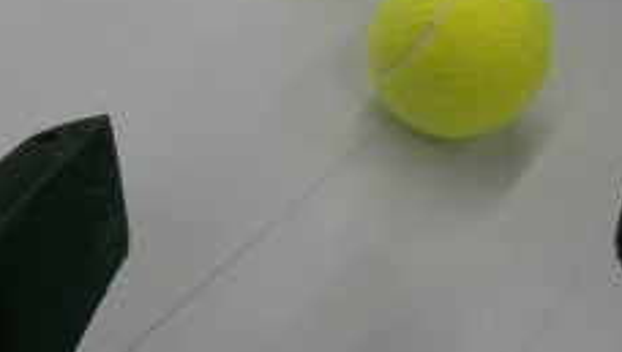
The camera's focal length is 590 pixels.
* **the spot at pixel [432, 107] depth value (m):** 0.204
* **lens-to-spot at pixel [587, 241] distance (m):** 0.207
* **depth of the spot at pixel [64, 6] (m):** 0.286
